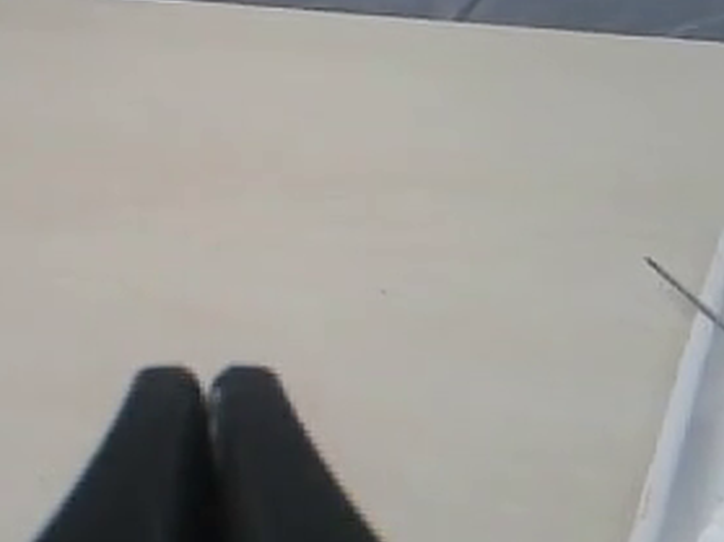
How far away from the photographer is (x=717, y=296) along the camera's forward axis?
1.613 ft

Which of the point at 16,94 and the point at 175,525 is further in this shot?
the point at 16,94

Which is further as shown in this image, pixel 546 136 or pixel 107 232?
pixel 546 136

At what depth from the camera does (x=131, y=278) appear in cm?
46.5

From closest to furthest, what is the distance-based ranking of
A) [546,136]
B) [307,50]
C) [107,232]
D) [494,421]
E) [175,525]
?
[175,525] → [494,421] → [107,232] → [546,136] → [307,50]

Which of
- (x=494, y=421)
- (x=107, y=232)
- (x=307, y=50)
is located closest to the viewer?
(x=494, y=421)

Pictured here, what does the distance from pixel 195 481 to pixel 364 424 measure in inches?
12.85

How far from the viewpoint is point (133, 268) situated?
1.545 ft

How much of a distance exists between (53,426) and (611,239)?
244mm

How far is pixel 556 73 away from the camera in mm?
657

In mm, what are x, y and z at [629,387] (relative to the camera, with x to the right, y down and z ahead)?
(88, 38, 454)

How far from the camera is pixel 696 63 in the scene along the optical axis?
686 millimetres

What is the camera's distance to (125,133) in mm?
553

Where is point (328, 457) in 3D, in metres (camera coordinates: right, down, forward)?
(-0.011, 0.057, 0.405)

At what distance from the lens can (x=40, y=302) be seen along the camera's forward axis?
0.446m

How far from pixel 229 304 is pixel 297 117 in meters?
0.150

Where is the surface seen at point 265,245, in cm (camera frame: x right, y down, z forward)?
(-3.7, -1.0, 49.6)

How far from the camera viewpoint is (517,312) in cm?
48.1

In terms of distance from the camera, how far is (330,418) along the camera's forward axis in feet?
1.376

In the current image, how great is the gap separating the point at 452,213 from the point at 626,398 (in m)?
0.116

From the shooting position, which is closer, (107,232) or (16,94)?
(107,232)

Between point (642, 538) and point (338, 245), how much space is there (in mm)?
167

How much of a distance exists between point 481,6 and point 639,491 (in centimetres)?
48.3
